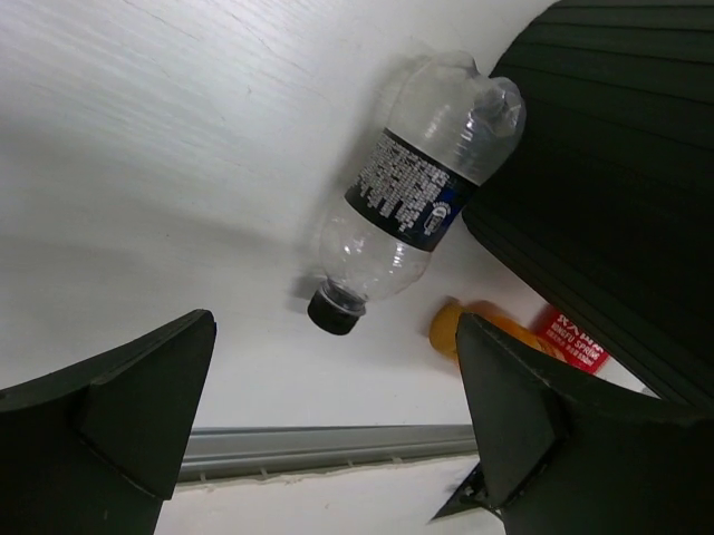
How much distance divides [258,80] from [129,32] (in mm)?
52

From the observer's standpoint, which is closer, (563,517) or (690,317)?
(563,517)

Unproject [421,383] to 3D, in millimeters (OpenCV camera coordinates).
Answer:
(65, 100, 391)

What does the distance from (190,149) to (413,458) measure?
1.299 feet

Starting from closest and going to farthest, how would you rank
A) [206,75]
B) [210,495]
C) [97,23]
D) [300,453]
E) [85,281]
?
1. [97,23]
2. [206,75]
3. [85,281]
4. [210,495]
5. [300,453]

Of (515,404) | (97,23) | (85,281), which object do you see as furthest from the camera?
(85,281)

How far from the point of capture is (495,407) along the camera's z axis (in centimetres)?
10.8

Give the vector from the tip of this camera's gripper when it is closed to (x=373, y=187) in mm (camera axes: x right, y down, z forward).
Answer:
(17, -57, 60)

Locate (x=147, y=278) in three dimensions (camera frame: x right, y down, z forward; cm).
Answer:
(-10.1, 0.3, 22.0)

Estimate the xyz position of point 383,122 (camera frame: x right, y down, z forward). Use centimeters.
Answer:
(1.8, -8.0, 23.3)

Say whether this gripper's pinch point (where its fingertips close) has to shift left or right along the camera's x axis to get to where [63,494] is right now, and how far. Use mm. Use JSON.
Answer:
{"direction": "left", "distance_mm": 43}

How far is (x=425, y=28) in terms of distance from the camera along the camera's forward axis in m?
0.215

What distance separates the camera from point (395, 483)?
46.4 centimetres

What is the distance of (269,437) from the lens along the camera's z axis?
336 millimetres

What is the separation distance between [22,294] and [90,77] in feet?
0.337

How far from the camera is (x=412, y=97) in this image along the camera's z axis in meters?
0.198

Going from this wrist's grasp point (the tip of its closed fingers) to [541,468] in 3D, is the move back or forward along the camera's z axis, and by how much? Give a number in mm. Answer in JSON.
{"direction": "back", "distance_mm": 67}

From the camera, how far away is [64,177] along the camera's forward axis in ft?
0.587

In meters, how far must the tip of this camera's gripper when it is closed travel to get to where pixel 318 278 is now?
0.122

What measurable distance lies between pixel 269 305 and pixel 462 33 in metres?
0.184

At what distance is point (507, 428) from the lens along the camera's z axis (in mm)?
101

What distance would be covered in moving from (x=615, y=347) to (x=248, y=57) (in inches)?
8.25

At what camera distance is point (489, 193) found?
0.256 metres

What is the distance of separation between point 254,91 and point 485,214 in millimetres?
150

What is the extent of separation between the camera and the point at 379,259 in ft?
0.714

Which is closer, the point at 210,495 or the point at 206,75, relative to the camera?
the point at 206,75

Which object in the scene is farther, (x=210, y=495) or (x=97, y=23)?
(x=210, y=495)
